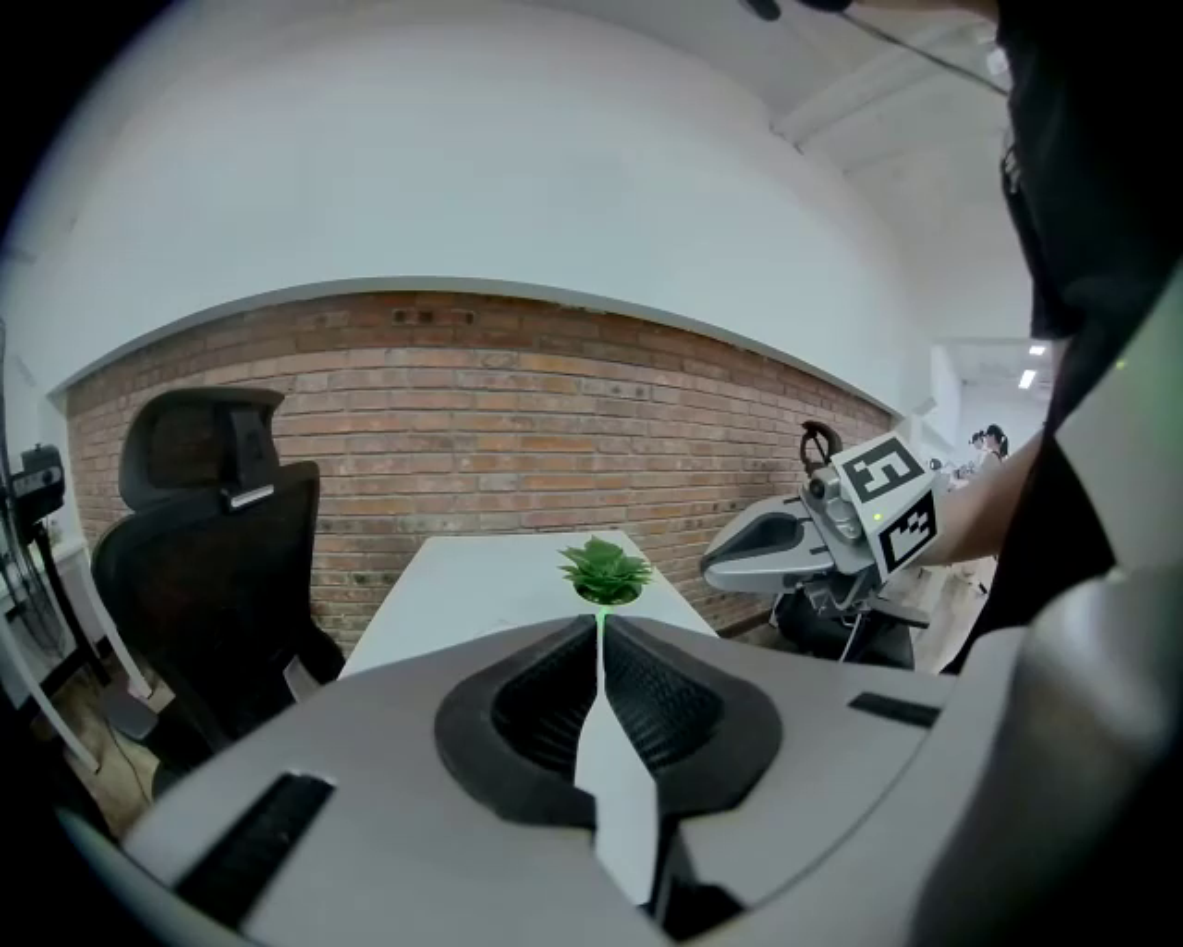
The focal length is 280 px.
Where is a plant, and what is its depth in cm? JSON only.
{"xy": [610, 578], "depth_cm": 40.1}
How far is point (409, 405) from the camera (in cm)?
68.0
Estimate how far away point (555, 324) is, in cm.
76.7
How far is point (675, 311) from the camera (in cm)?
73.7
